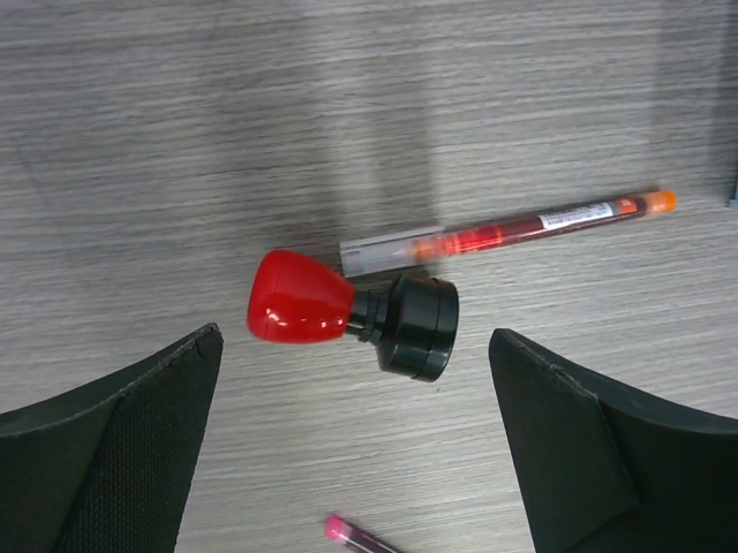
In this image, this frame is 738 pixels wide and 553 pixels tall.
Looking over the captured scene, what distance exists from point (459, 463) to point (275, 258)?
0.473ft

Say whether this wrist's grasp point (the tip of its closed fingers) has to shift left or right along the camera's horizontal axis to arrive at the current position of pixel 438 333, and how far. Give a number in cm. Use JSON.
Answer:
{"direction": "right", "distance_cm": 2.8}

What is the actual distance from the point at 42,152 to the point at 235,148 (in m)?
0.07

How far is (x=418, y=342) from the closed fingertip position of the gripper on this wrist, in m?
0.02

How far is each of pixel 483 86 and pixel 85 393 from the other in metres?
0.16

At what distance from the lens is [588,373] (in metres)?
0.10

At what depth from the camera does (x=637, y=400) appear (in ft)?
0.28

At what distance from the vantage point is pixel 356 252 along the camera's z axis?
184 millimetres

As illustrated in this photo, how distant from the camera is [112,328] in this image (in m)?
0.19

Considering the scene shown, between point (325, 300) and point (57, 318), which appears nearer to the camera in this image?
point (325, 300)

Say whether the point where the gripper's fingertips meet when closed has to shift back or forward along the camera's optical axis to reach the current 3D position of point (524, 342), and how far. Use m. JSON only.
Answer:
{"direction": "back", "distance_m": 0.022}

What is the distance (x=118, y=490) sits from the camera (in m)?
0.09

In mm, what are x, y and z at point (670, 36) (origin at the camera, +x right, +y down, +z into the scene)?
(117, -95, 175)

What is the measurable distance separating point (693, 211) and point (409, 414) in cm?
15.7

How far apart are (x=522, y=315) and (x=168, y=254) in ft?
0.51

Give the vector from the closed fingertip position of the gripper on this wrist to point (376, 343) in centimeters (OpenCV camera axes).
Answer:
(0.6, 0.6, 2.3)

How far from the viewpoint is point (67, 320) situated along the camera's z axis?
0.620 feet

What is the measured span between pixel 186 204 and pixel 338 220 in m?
0.06

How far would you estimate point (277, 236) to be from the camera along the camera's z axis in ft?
0.61

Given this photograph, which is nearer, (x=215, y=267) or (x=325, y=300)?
(x=325, y=300)

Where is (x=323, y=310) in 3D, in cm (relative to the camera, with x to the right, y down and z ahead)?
(-1.7, 1.1, 16.5)

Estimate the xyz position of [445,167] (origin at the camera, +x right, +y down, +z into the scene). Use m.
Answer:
(0.031, -0.045, 0.183)

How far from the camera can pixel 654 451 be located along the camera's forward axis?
0.07 meters

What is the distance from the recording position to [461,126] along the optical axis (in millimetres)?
179
